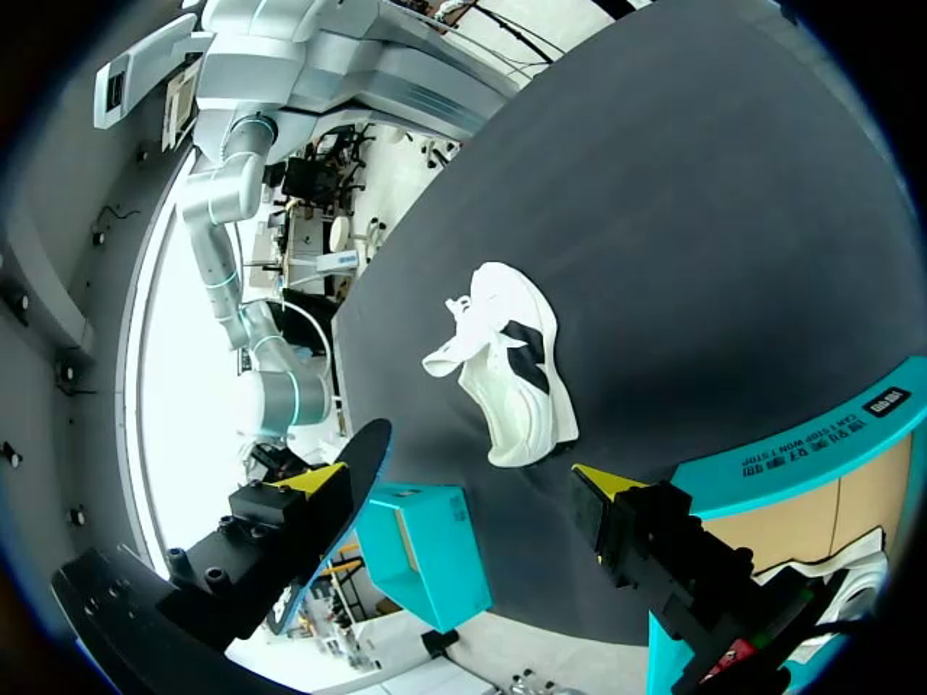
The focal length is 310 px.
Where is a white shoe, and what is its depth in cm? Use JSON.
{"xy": [507, 322], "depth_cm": 39.1}
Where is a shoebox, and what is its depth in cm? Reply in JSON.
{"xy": [416, 539], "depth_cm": 46.8}
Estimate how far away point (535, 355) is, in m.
0.375
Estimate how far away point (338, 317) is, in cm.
114.1
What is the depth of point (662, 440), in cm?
28.8
